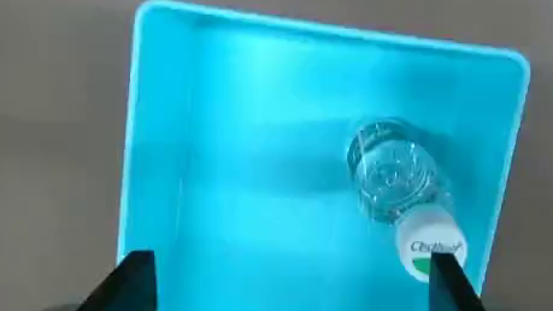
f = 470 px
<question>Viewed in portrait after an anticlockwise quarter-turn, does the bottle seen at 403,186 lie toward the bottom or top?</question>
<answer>top</answer>
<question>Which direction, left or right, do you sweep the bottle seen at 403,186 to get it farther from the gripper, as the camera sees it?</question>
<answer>right</answer>
